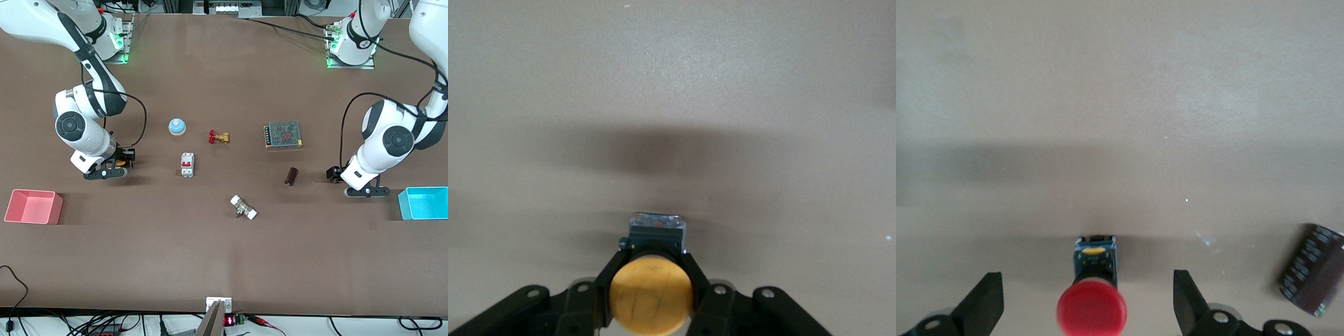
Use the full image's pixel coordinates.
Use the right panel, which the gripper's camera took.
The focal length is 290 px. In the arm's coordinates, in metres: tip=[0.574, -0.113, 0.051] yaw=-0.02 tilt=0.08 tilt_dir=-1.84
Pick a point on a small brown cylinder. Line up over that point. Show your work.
Small brown cylinder: pixel (1313, 271)
Going straight down, the gripper lands at: (1094, 250)
Error right in the picture ≈ 0.162 m
Error up in the picture ≈ -0.025 m
Picture right, in the arm's axes = (cos(yaw), sin(yaw)) = (cos(-0.02), sin(-0.02)) = (1.000, -0.020)
Picture up, in the arm's axes = (-sin(yaw), cos(yaw)) = (0.020, 1.000)
Move = error right × picture right + error up × picture up = 0.162 × (1.000, -0.020) + (-0.025) × (0.020, 1.000) = (0.162, -0.028) m
Goal = tip + move = (0.574, -0.113) + (0.162, -0.028) = (0.736, -0.141) m
Distance to move = √(0.162² + (-0.028)²) = 0.164 m
Lined up to begin with (within 0.02 m)? 0.164 ≥ 0.02, so no
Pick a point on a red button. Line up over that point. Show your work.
Red button: pixel (1091, 311)
Going straight down, the gripper lands at: (1094, 250)
Error right in the picture ≈ 0.000 m
Error up in the picture ≈ -0.018 m
Picture right, in the arm's axes = (cos(yaw), sin(yaw)) = (cos(-0.02), sin(-0.02)) = (1.000, -0.020)
Picture up, in the arm's axes = (-sin(yaw), cos(yaw)) = (0.020, 1.000)
Move = error right × picture right + error up × picture up = 0.000 × (1.000, -0.020) + (-0.018) × (0.020, 1.000) = (0.000, -0.018) m
Goal = tip + move = (0.574, -0.113) + (0.000, -0.018) = (0.574, -0.131) m
Distance to move = √(0.000² + (-0.018)²) = 0.018 m
Lined up to begin with (within 0.02 m)? 0.018 < 0.02, so yes
